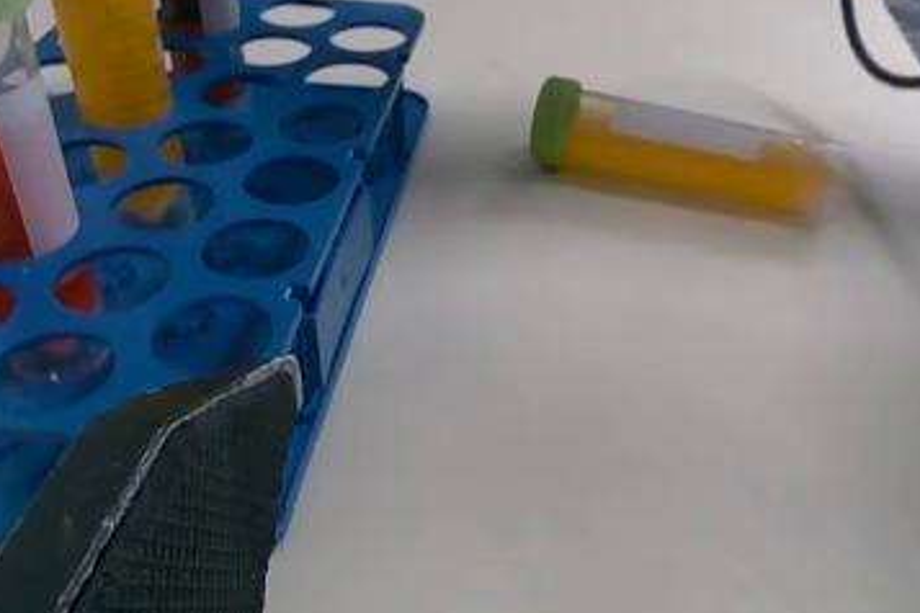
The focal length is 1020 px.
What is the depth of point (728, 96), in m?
0.457
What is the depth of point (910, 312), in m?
0.337
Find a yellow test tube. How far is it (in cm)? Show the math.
Position in the image: (709, 160)
Edge pixels: (535, 118), (824, 192)
Size in the image = √((824 - 535)² + (192 - 118)²) = 298 px
Physical size ≈ 11.1 cm
Depth = focal length · physical size / size in the image = 1020 · 11.1 / 298 = 38.0 cm
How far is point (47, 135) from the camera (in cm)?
24.6
